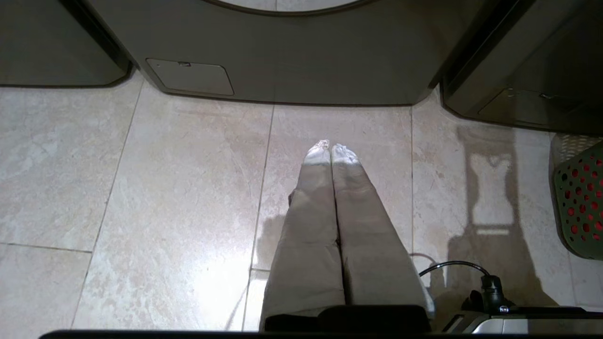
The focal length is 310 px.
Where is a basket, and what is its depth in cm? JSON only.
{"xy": [581, 206], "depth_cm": 60.1}
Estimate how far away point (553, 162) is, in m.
0.708
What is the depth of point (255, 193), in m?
0.690
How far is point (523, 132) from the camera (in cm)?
73.1
